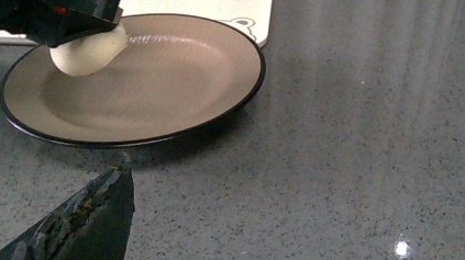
Compared with the fingertips, the bun at pixel 87,53 sits off to the side by 15cm to the left.
The bun at pixel 87,53 lies ahead of the gripper tips, along the gripper axis, by 24cm.
